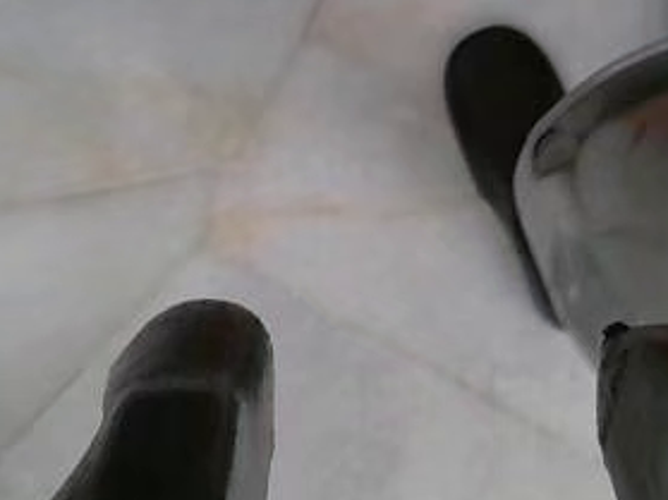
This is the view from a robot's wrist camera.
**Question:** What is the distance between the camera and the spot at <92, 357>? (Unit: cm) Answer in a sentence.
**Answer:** The spot at <92, 357> lies at roughly 64.4 cm from the camera.

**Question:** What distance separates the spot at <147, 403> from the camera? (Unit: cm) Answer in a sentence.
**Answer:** Measured from the camera, the spot at <147, 403> is 7.6 cm away.

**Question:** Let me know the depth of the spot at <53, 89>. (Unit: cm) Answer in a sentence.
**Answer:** The camera sees the spot at <53, 89> at a depth of 62.1 cm.

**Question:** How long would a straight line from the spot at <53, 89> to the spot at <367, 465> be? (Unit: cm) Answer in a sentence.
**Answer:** As the crow flies, the spot at <53, 89> to the spot at <367, 465> is 31.7 cm.

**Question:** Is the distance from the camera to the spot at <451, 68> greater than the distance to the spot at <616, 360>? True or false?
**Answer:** true

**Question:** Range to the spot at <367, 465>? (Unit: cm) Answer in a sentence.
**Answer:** From where the picture was taken, the spot at <367, 465> is about 63.8 cm away.

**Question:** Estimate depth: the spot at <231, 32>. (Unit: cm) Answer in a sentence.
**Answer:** The range from the camera to the spot at <231, 32> is 60.7 cm.

